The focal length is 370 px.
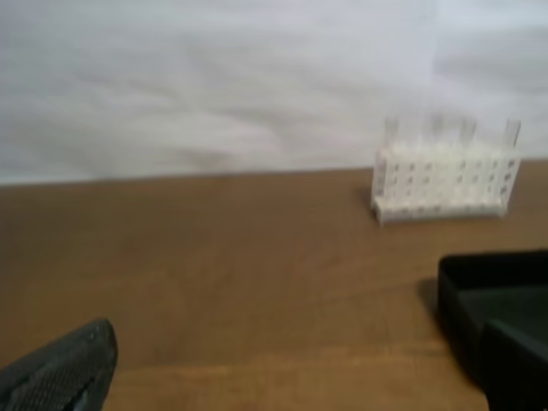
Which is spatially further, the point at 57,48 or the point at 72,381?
the point at 57,48

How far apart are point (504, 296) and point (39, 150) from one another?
689mm

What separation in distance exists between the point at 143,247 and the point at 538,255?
0.433m

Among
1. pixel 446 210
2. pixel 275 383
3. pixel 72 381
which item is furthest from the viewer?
pixel 446 210

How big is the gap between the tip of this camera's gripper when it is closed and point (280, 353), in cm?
23.2

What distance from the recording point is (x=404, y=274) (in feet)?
1.290

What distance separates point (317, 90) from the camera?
585 mm

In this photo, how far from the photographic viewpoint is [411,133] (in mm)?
626

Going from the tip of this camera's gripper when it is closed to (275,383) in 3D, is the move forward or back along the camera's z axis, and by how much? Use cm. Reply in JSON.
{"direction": "forward", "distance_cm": 19.0}

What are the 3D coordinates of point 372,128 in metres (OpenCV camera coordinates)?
(0.168, -0.130, 0.618)

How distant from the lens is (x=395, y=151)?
1.523 ft

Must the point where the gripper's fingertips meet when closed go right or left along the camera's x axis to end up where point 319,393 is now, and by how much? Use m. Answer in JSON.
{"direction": "right", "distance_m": 0.029}

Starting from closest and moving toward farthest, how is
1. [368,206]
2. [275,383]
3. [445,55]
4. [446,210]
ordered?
[275,383] → [446,210] → [368,206] → [445,55]

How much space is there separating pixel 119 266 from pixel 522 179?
0.621 metres

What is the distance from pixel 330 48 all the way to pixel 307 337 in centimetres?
42.5

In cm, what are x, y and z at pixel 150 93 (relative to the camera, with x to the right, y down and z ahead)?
(-19.0, -17.4, 58.1)

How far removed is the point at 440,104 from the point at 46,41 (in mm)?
610

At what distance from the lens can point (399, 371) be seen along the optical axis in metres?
0.289

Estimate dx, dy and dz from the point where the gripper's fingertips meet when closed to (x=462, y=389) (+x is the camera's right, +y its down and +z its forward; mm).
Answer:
(139, 104, 176)

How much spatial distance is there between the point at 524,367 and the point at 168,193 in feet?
1.834

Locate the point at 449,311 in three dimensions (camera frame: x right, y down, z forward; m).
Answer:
(0.157, 0.094, 0.321)

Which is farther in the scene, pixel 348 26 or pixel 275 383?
pixel 348 26

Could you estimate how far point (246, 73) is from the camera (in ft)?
1.866

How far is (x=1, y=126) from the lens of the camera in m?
0.599

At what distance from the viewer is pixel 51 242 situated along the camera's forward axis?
0.475 meters

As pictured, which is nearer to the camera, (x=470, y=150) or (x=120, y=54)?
(x=470, y=150)

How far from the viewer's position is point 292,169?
0.651 m
